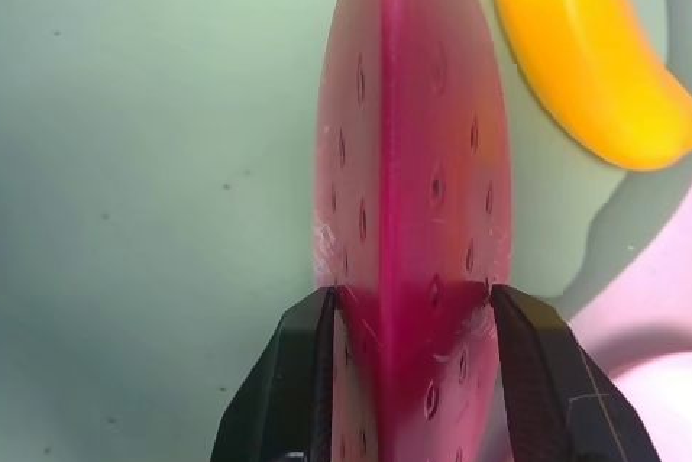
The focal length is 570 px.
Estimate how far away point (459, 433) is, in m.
0.120
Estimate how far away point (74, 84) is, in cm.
13.1
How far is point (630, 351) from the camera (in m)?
0.221
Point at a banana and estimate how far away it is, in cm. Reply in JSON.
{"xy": [588, 61], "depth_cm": 17.7}
